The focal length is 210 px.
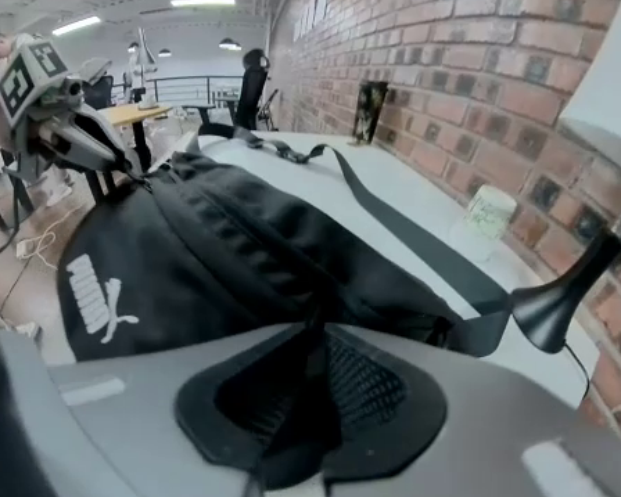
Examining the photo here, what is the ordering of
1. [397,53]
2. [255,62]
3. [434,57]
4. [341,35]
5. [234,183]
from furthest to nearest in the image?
1. [255,62]
2. [341,35]
3. [397,53]
4. [434,57]
5. [234,183]

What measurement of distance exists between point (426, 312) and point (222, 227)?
0.151 metres

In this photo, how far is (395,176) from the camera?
0.433 m

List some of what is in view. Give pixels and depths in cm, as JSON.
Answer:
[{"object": "bag", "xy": [230, 247], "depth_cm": 14.2}]

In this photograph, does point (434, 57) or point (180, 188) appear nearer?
point (180, 188)

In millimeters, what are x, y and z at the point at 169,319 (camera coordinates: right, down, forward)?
(-89, 47, 118)

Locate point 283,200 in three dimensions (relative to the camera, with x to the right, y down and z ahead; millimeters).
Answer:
(-22, -38, 162)

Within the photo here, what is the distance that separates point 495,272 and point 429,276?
123 millimetres

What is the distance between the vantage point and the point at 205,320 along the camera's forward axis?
0.123m

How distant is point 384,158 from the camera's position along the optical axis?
524mm

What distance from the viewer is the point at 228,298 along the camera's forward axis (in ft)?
0.430

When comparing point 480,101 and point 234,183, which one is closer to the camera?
point 234,183

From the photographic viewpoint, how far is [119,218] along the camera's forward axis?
0.156 m

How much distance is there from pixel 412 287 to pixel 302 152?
1.420 ft

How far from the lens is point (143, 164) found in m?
1.209

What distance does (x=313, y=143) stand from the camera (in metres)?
0.546

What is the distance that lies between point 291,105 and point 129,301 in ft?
7.906

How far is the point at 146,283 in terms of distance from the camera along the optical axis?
128mm
